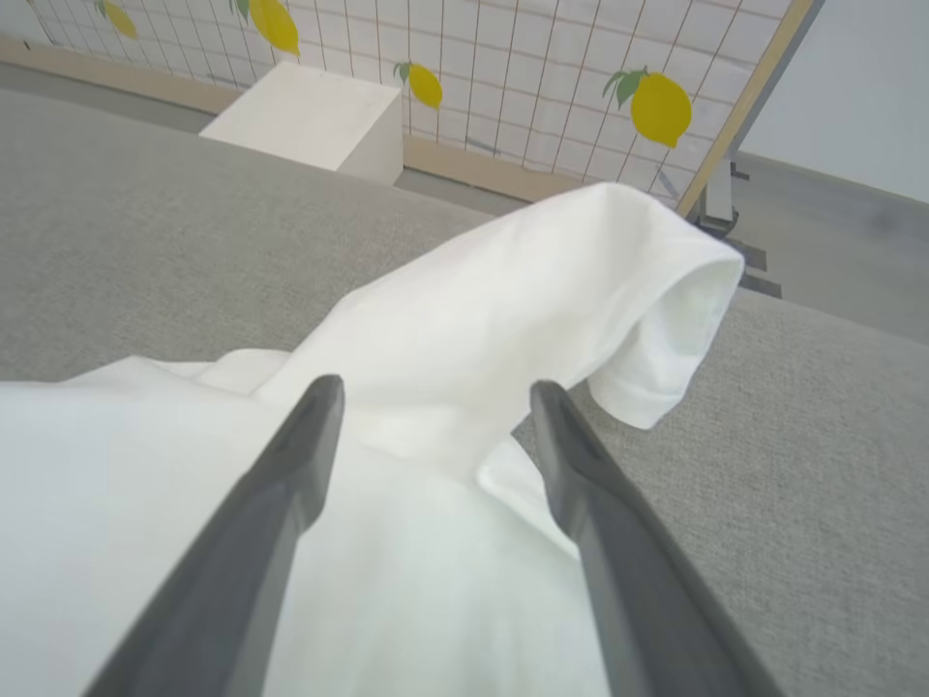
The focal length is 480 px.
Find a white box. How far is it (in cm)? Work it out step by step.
Position in the image: (312, 117)
Opposite edges: (240, 96), (403, 138)
Apparent size = √((403 − 240)² + (138 − 96)²) = 168 px
Physical size ≈ 25.4 cm
Distance = focal length × physical size ÷ apparent size = 480 × 25.4 ÷ 168 = 72.6 cm
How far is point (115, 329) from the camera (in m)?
0.213
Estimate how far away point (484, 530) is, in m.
0.165
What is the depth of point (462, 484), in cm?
17.2
